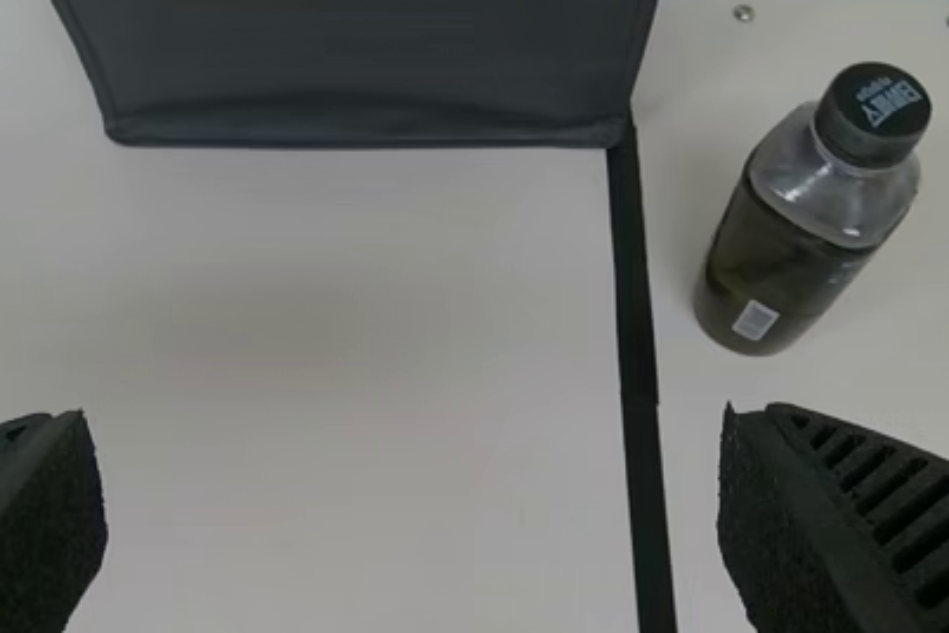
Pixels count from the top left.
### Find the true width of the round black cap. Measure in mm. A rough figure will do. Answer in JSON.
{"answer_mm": 37}

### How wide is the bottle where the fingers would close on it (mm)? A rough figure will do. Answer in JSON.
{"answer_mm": 65}

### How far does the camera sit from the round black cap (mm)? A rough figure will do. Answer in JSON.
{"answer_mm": 348}

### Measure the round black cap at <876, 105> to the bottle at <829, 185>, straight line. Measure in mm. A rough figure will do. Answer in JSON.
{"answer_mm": 35}

